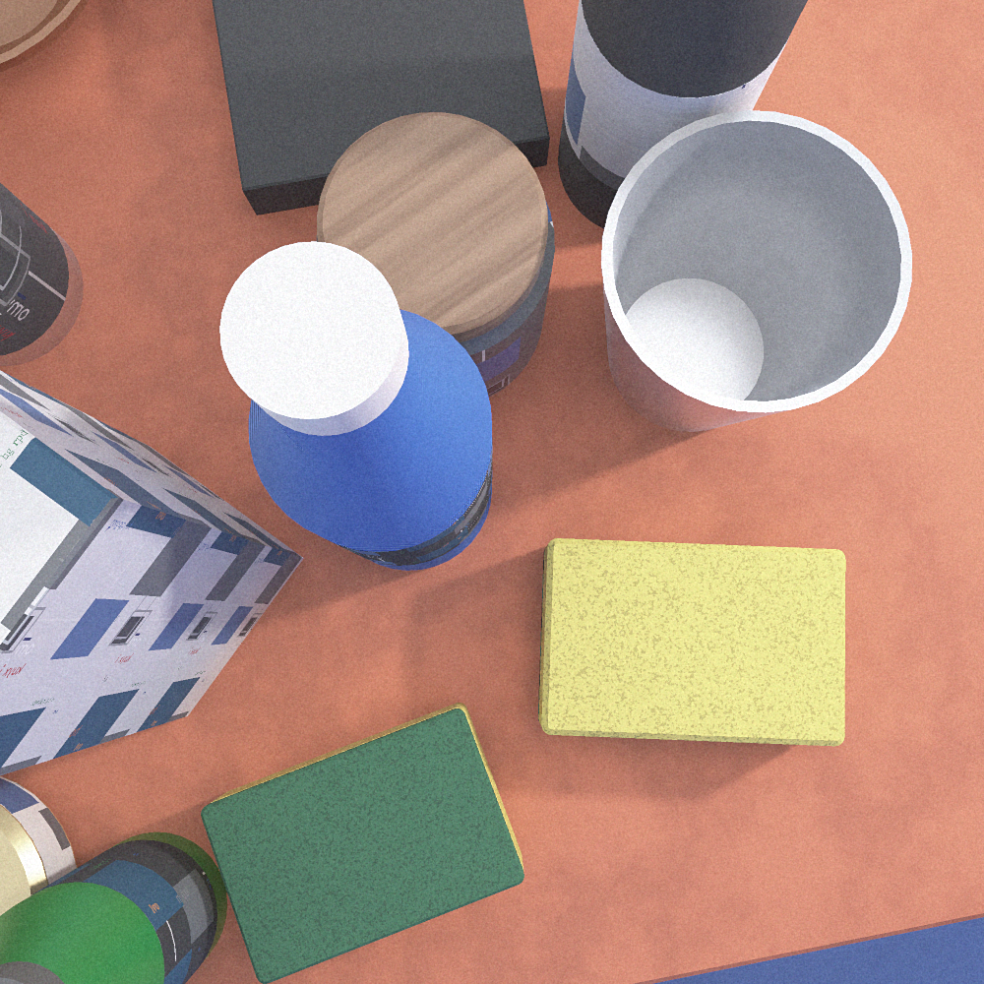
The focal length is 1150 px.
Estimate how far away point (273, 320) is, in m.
0.190
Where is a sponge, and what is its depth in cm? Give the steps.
Pixel: (693, 642)
Opposite edges: (541, 636), (845, 648)
Size in pixels = √((845 - 541)² + (648 - 636)²) = 304 px
Actual size ≈ 10.1 cm
Depth = focal length × actual size / size in pixels = 1150 × 10.1 / 304 = 38.2 cm
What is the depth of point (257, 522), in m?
0.418
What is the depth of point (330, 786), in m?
0.373
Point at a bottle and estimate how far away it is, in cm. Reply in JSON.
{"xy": [358, 407], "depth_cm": 19.0}
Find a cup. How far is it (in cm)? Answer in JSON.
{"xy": [749, 271], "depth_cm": 40.3}
